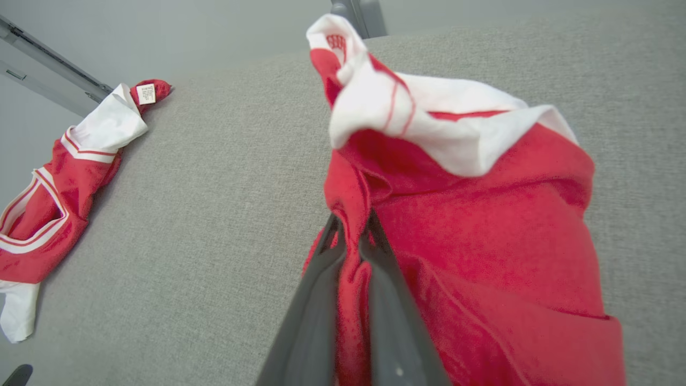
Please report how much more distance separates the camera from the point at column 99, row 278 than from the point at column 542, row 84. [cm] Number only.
9.3
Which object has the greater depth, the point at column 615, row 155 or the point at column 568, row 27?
point at column 568, row 27
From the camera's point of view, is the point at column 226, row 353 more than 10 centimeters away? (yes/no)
Yes
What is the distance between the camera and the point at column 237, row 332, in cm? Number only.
19.6
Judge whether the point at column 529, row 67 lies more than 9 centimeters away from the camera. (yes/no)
Yes
